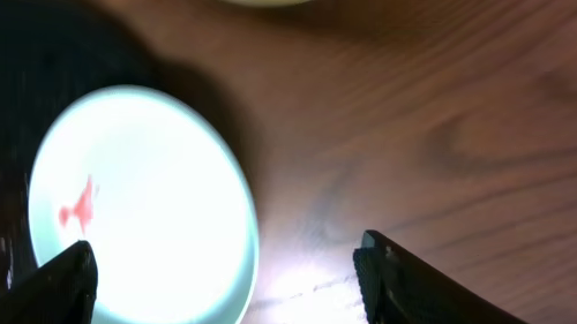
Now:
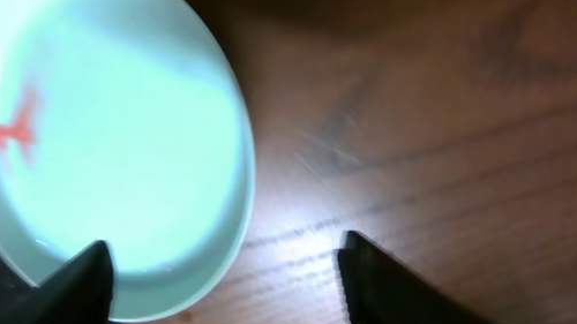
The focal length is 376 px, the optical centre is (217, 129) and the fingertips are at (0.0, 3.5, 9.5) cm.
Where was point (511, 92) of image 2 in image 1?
[453, 182]
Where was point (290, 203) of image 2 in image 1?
[291, 270]
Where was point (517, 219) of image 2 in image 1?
[474, 282]
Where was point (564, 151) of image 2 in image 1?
[501, 227]
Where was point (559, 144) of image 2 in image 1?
[496, 222]
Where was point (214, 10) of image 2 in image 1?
[227, 126]
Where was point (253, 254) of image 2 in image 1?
[263, 312]
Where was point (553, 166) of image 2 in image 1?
[495, 239]
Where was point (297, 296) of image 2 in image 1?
out of view
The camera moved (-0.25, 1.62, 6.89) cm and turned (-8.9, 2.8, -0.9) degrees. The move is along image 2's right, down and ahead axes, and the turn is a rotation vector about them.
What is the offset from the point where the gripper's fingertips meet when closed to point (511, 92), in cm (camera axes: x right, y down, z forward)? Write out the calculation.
Same point in image 1: (453, 182)
Lens distortion: small
With the camera's turn undone = (453, 182) rotated by (8.9, -2.8, 0.9) degrees = (426, 126)
Parallax in x = 426 − 511 = -85 px
Pixels from centre = 426 − 217 = 209 px
Depth = (focal length × move right − pixels from centre × move ahead) ÷ parallax = (376 × (-0.25) − 209 × 6.89) ÷ (-85) = (-94 − 1440.01) ÷ (-85) = -1534.01 ÷ (-85) = 18.0 cm
Right of the camera ≈ 14.3 cm
Down from the camera ≈ -1.8 cm
Offset = (right, down, depth) − fingertips = (14.3, -1.8, 18.0) − (0.0, 3.5, 9.5) = (14.3, -5.3, 8.5) cm
Between the fingers? no
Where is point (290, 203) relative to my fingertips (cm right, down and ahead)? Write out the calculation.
Same point in image 1: (291, 270)
Lens distortion: small
With the camera's turn undone = (291, 270) rotated by (8.9, -2.8, 0.9) degrees = (268, 207)
Parallax in x = 268 − 290 = -22 px
Pixels from centre = 268 − 217 = 51 px
Depth = (focal length × move right − pixels from centre × move ahead) ÷ parallax = (376 × (-0.25) − 51 × 6.89) ÷ (-22) = (-94 − 351.39) ÷ (-22) = -445.39 ÷ (-22) = 20.2 cm
Right of the camera = (x − centre x) × depth ÷ focal length = (290 − 217) × 20.2 ÷ 376 = 3.9 cm
Down from the camera = (y − centre y) × depth ÷ focal length = (203 − 129) × 20.2 ÷ 376 = 4.0 cm
Offset = (right, down, depth) − fingertips = (3.9, 4.0, 20.2) − (0.0, 3.5, 9.5) = (3.9, 0.5, 10.7) cm
Between the fingers? no
